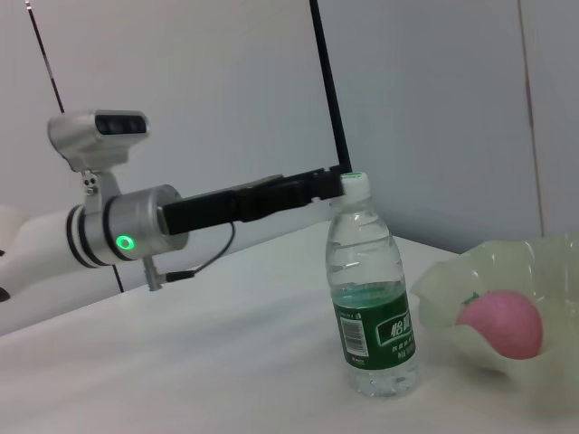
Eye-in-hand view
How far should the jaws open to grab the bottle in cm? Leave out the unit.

5.8

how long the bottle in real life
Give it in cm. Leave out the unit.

17.7

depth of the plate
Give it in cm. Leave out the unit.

53.0

